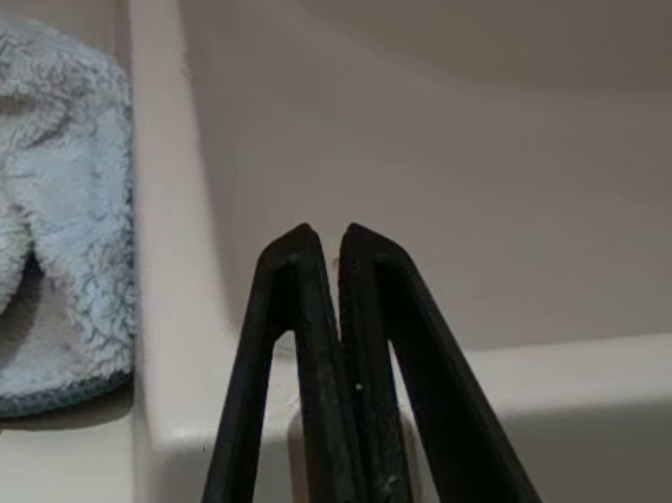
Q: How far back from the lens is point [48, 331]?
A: roughly 21.0 cm
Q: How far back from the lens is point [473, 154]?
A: roughly 41.6 cm
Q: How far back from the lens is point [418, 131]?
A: roughly 41.8 cm
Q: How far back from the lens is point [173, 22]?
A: roughly 24.2 cm
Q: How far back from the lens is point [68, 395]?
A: roughly 20.7 cm
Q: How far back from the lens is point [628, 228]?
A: roughly 38.7 cm
